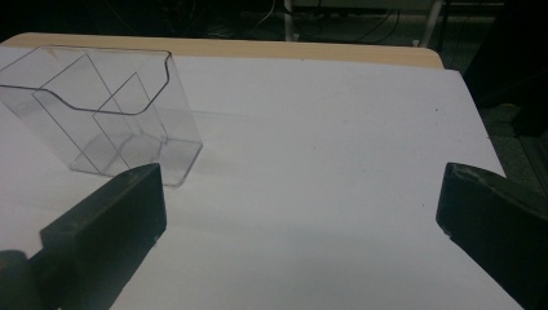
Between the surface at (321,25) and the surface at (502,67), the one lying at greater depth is the surface at (321,25).
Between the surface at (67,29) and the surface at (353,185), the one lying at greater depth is the surface at (67,29).
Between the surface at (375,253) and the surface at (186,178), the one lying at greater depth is the surface at (186,178).
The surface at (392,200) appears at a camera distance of 0.234 meters.
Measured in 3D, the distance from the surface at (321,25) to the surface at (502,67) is 1.146 meters.
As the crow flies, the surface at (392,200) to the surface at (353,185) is 0.034 meters.
